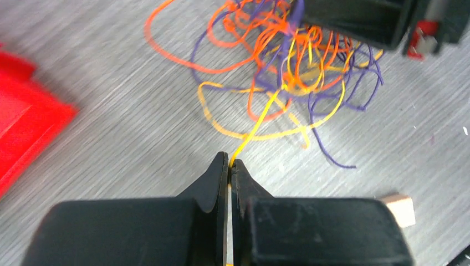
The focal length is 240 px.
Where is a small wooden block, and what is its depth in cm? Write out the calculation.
Location: (398, 202)
Endpoints: (393, 195), (413, 224)
Apparent size = sqrt((413 - 393)^2 + (224 - 195)^2) = 35 px
True size: about 3.0 cm
Depth = focal length * true size / apparent size = 240 * 3.0 / 35 = 20.6 cm
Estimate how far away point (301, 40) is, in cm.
20.2
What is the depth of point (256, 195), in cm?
8.4
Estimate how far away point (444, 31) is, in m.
0.108
